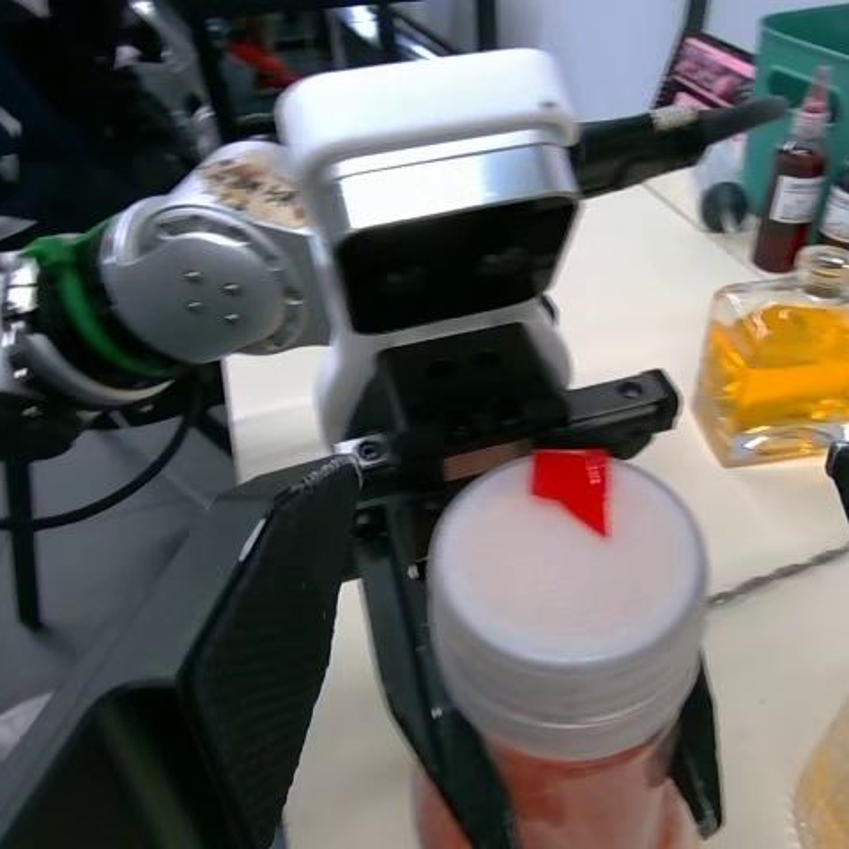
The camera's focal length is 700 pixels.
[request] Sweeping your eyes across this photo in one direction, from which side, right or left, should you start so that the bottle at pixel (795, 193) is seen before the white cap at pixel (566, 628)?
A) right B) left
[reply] A
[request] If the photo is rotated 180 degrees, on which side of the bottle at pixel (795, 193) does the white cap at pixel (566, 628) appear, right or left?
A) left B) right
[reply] B
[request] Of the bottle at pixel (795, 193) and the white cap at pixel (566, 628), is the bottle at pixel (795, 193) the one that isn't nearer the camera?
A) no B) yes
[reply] B
